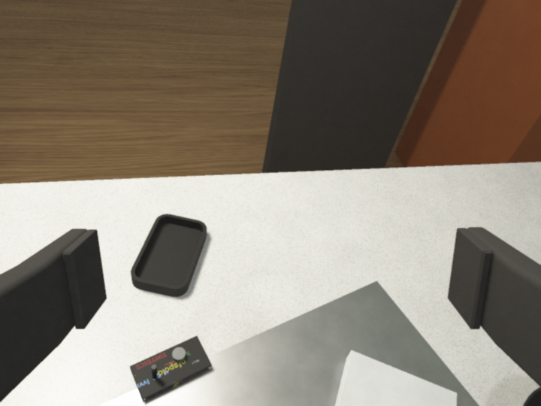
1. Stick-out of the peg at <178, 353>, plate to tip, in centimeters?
0.6 centimeters
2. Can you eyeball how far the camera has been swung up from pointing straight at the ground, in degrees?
46°
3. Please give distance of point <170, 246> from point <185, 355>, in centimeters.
14.8 centimeters
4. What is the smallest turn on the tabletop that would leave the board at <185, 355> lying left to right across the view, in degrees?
31°
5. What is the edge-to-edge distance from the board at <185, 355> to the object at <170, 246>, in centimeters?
5.7 centimeters
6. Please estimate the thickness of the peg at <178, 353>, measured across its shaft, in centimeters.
1.3 centimeters
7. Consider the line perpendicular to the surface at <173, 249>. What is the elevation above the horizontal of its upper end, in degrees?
90°
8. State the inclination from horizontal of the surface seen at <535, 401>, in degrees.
66°
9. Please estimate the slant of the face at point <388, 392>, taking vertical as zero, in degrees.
90°
